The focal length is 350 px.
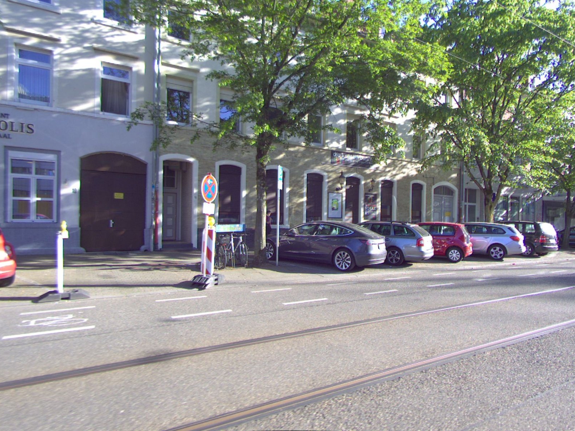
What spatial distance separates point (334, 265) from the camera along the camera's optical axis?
418 inches

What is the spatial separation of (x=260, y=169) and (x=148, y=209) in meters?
5.32

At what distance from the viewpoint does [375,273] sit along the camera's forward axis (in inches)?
377

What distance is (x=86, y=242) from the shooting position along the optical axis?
42.0 feet

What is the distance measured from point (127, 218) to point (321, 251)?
298 inches

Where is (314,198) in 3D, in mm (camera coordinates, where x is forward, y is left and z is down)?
(17649, -1377, -798)

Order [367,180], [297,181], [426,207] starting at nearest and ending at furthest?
[297,181]
[367,180]
[426,207]

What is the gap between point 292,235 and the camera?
11.7m

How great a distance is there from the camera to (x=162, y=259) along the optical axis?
10321mm

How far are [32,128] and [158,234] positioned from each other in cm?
524

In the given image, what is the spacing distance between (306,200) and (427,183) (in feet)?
29.0

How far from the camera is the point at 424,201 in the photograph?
21.5m

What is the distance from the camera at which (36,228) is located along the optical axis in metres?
11.9

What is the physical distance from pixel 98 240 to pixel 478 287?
40.3 feet

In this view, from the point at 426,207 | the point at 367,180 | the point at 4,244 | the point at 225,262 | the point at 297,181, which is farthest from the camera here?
the point at 426,207

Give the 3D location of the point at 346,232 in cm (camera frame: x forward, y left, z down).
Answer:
(1065, -179, 50)

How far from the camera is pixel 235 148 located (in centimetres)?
1534

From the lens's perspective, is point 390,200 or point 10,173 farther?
point 390,200

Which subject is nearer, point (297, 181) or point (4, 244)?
point (4, 244)

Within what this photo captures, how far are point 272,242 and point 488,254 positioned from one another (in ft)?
31.8

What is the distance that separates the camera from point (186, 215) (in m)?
15.1

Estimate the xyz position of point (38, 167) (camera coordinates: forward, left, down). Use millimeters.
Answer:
(12038, 8329, -1552)

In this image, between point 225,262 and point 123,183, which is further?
point 123,183
